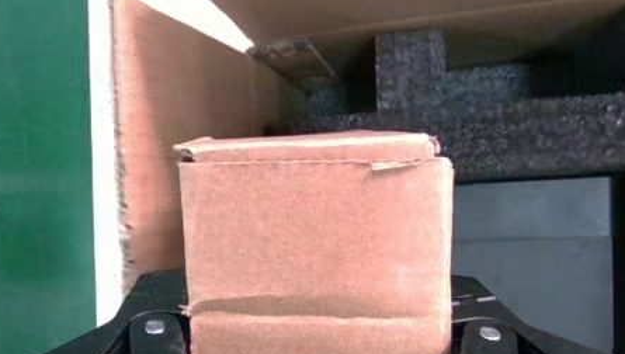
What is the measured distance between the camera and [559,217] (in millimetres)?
397

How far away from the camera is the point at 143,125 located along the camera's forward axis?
0.230 meters

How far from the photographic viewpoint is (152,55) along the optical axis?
240 millimetres

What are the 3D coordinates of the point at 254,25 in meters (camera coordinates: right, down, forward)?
(-0.031, -0.078, 0.328)

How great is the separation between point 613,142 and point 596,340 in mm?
161

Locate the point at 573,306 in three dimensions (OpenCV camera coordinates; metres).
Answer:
(0.172, 0.087, 0.411)

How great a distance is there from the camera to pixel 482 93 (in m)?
0.453

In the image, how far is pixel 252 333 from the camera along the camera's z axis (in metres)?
0.130

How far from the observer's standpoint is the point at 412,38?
347 mm

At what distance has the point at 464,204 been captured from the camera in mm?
409

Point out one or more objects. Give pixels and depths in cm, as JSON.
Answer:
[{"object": "small box", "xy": [313, 335], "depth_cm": 13.0}]

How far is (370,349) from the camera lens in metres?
0.130

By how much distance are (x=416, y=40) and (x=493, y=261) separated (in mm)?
162

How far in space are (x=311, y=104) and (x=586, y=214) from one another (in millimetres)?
218

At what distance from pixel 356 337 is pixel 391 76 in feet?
0.777
